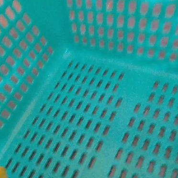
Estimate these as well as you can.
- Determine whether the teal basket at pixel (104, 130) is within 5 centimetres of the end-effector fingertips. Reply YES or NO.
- NO
